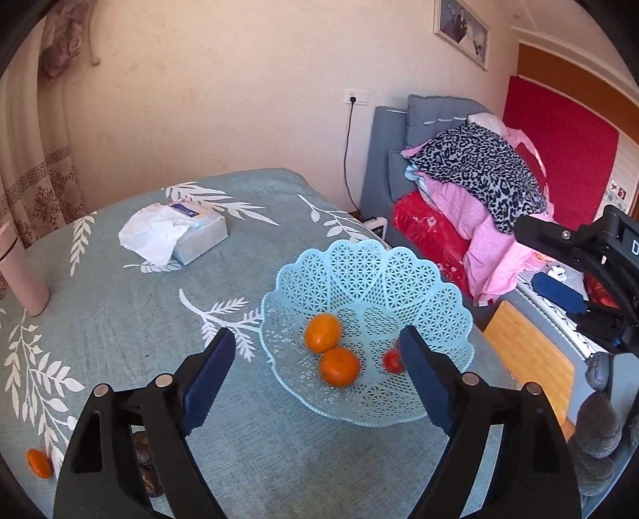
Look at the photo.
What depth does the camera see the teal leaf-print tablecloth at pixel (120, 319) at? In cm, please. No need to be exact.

24

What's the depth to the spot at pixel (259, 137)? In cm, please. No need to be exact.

110

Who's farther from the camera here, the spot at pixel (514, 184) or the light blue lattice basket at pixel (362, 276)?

spot at pixel (514, 184)

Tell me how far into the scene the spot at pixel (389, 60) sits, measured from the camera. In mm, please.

1117

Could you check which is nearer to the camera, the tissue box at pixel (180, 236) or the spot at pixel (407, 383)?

spot at pixel (407, 383)

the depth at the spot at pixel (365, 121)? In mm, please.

1354

